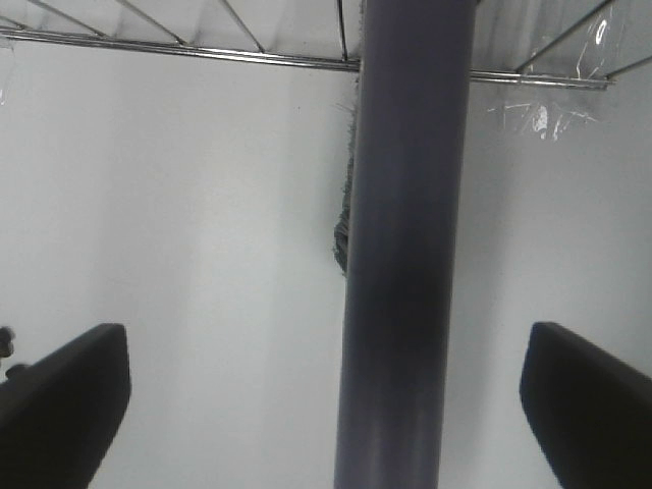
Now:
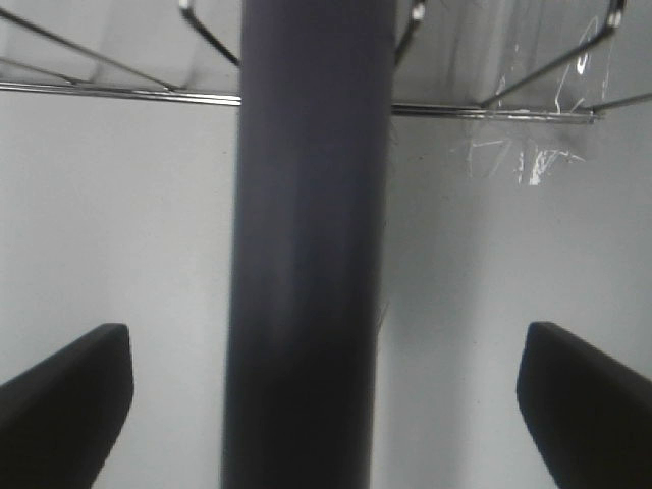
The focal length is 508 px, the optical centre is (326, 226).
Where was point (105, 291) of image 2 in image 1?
[191, 222]
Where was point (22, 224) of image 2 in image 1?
[125, 163]
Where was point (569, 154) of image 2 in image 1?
[585, 116]
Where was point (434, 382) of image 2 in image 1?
[465, 306]
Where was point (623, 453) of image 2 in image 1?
on the gripper
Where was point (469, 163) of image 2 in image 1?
[503, 121]
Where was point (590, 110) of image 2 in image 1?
[604, 76]
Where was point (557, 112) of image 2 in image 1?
[577, 78]
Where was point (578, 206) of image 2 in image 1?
[591, 158]
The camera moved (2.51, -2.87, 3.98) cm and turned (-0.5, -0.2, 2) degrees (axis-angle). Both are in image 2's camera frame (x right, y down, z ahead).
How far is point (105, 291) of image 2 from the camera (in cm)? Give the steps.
Match in image 1: (191, 222)
Lens distortion: small
With the camera's turn undone = (191, 222) rotated by (0.5, 0.2, -2) degrees = (193, 222)
Shift in x = 193 − 105 = 88 px
Pixels from centre = 193 − 326 = -133 px
Depth = (focal length × move right − pixels from centre × move ahead) ÷ shift = (508 × 2.51 − (-133) × 3.98) ÷ 88 = (1275.08 − (-529.34)) ÷ 88 = 1804.42 ÷ 88 = 20.5 cm
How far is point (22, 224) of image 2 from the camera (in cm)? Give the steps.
Match in image 1: (125, 163)
Lens distortion: small
With the camera's turn undone = (125, 163) rotated by (0.5, 0.2, -2) degrees = (125, 166)
Shift in x = 125 − 22 = 103 px
Pixels from centre = 125 − 326 = -201 px
Depth = (focal length × move right − pixels from centre × move ahead) ÷ shift = (508 × 2.51 − (-201) × 3.98) ÷ 103 = (1275.08 − (-799.98)) ÷ 103 = 2075.06 ÷ 103 = 20.1 cm
